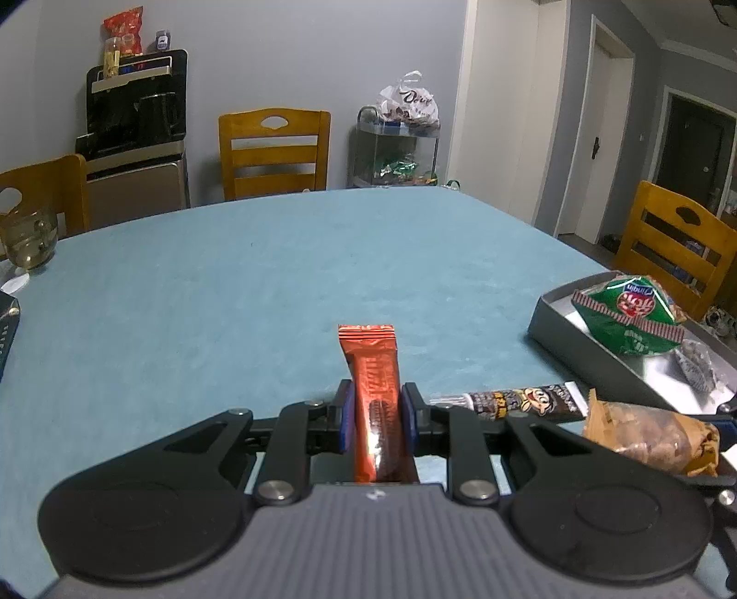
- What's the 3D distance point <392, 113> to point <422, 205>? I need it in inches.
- Best guess: 34.1 inches.
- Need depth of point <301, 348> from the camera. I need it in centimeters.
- Somewhere near 25.4 centimeters.
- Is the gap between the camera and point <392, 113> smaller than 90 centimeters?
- No.
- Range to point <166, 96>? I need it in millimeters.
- It's roughly 861 millimeters from the lens.
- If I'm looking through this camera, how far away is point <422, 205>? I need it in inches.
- The camera is 22.9 inches from point <422, 205>.
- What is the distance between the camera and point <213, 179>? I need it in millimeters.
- Roughly 1240 millimeters from the viewpoint.
